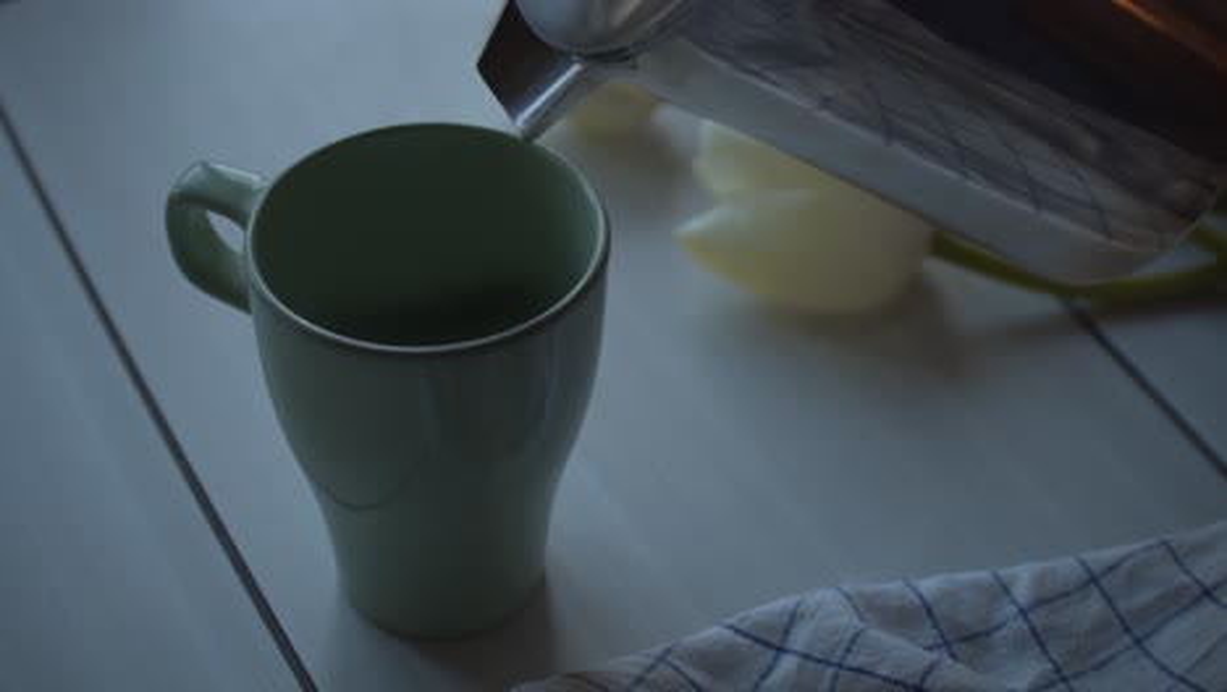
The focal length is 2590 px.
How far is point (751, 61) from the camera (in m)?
0.585
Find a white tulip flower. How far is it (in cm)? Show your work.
Location: (798, 229)
Edge pixels: (696, 171), (911, 279)
Size in the image = √((911 − 696)² + (279 − 171)²) = 241 px
True size ≈ 6.8 cm
Distance from the camera = focal length × true size ÷ size in the image = 2590 × 6.8 ÷ 241 = 73.1 cm
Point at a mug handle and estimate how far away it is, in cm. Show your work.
Location: (203, 234)
Edge pixels: (211, 163), (216, 297)
Size in the image = √((216 − 211)² + (297 − 163)²) = 134 px
True size ≈ 3.2 cm
Distance from the camera = focal length × true size ÷ size in the image = 2590 × 3.2 ÷ 134 = 61.9 cm
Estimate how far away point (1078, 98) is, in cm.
59.9
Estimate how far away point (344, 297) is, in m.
0.651
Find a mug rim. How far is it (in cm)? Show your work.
Location: (452, 344)
Edge pixels: (245, 266), (609, 239)
Size in the image = √((609 − 245)² + (266 − 239)²) = 365 px
True size ≈ 8.4 cm
Distance from the camera = focal length × true size ÷ size in the image = 2590 × 8.4 ÷ 365 = 59.6 cm
